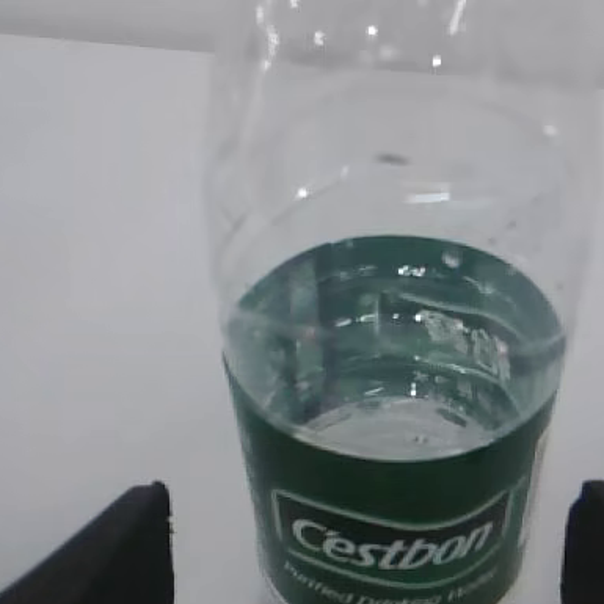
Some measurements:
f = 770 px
The horizontal and vertical correction to target the bottle seen at (399, 168) is 2.2 cm right and 0.4 cm up.
